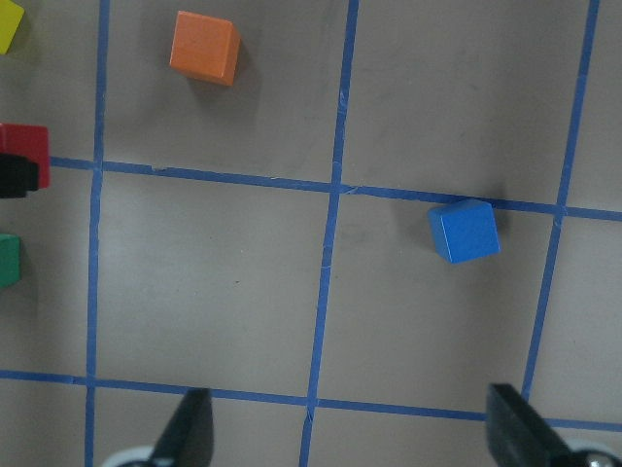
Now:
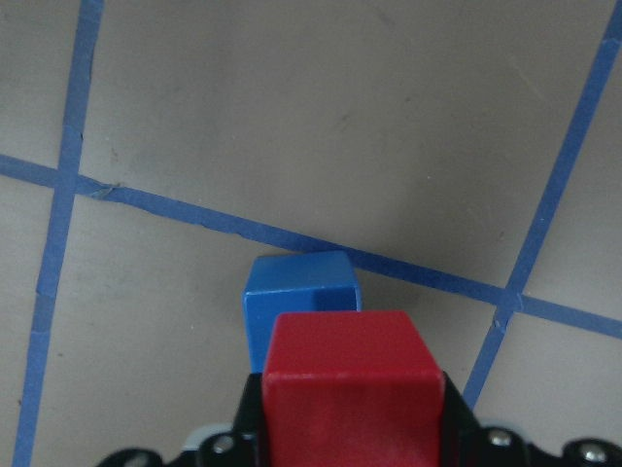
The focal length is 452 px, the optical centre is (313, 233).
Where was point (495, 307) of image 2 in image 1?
[552, 215]
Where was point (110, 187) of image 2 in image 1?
[356, 187]
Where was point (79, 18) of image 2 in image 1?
[337, 113]
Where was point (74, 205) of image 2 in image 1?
[339, 199]
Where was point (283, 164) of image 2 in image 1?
[436, 162]
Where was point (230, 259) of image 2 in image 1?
[416, 213]
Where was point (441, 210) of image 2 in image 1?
[516, 170]
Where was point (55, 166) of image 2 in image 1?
[330, 182]
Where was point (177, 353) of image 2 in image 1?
[394, 267]
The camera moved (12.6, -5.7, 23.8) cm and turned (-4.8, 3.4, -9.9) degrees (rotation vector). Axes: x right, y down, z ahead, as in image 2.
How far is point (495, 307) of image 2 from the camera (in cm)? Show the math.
Match in image 1: (552, 215)
Lens distortion: small
Corrected for the turn = (552, 215) rotated by (4.8, -3.4, 9.9) degrees = (522, 216)
Disparity in y = 216 - 307 = -91 px
Pixels from centre = 216 - 233 = -17 px
Depth = (focal length * move down - pixels from centre * move ahead) / disparity = (452 * (-5.7) - (-17) * 23.8) / (-91) = (-2576.4 - (-404.6)) / (-91) = -2171.8 / (-91) = 23.9 cm
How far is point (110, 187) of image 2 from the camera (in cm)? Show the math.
Match in image 1: (356, 187)
Lens distortion: small
Corrected for the turn = (356, 187) rotated by (4.8, -3.4, 9.9) degrees = (340, 155)
Disparity in x = 340 - 110 = 230 px
Pixels from centre = 340 - 313 = 27 px
Depth = (focal length * move right - pixels from centre * move ahead) / disparity = (452 * 12.6 - 27 * 23.8) / 230 = (5695.2 - 642.6) / 230 = 5052.6 / 230 = 22.0 cm
